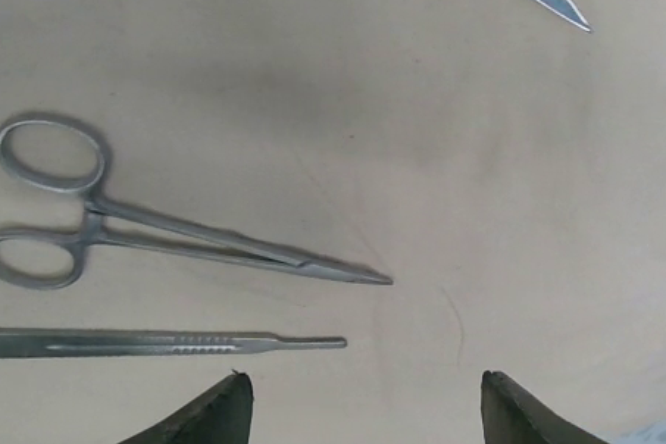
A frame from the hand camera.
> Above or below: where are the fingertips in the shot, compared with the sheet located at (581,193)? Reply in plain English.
The fingertips appear below the sheet located at (581,193) in the shot.
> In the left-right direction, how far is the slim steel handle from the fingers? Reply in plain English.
Maybe 9 cm left.
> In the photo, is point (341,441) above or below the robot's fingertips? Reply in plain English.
In the photo, point (341,441) is below the robot's fingertips.
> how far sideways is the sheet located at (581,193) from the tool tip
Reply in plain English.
It's 8 cm right.
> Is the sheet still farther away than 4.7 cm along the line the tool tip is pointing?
Yes
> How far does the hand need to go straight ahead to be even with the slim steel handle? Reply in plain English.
Looks like 4 cm.
